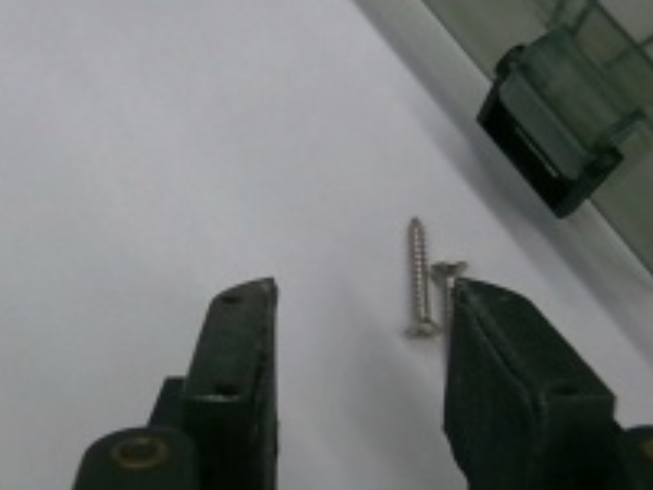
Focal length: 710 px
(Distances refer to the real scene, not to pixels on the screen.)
The distance separating pixel 488,485 and pixel 321,171 is roughly 7.9 centimeters.
Of pixel 461,223 and pixel 556,27, nearest the camera position is pixel 556,27.
Behind pixel 488,485, at a greater camera distance, sits pixel 341,4, by 7.5 centimeters.
From where the picture was taken, pixel 253,57 is about 15.6 centimeters away.
The depth of pixel 321,171 is 14.7 centimeters.
Along the camera's viewing axis, pixel 148,400 is 13.2 centimeters out.
In the real scene, pixel 148,400 and pixel 461,223 are separated by 7.0 centimeters, point to point.
